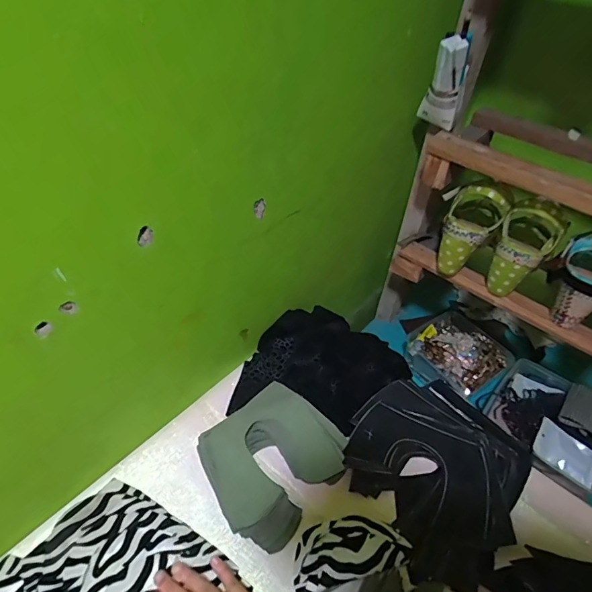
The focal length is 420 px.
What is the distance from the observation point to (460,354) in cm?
79.7

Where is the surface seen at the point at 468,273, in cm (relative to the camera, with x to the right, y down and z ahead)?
(28.1, -3.7, 68.4)

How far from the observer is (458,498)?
1.713 ft

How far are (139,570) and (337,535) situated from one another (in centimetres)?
22.1

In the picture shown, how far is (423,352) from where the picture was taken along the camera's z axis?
2.624 ft

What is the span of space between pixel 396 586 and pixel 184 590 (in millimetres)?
227

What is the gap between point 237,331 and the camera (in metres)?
0.602

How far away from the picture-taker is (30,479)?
464 mm

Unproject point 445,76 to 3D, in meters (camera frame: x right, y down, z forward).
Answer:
(0.202, -0.298, 0.567)

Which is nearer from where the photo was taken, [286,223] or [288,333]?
[286,223]

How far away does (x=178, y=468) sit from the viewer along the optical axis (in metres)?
0.540

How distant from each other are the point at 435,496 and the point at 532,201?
422mm

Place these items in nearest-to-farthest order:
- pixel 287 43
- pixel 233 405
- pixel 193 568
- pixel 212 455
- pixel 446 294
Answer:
1. pixel 287 43
2. pixel 193 568
3. pixel 212 455
4. pixel 233 405
5. pixel 446 294

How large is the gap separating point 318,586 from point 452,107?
63.9cm

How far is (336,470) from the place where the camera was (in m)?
0.530

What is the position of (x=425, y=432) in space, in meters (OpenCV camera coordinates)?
(0.175, 0.185, 0.567)

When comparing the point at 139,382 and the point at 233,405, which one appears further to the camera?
the point at 233,405

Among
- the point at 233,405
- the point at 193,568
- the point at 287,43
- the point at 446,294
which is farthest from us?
the point at 446,294

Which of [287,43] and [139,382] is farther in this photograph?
[139,382]

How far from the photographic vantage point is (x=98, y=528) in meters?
0.475

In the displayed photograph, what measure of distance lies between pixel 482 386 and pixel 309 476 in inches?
16.51

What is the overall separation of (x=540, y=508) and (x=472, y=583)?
0.469 ft

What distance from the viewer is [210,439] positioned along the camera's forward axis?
1.746ft
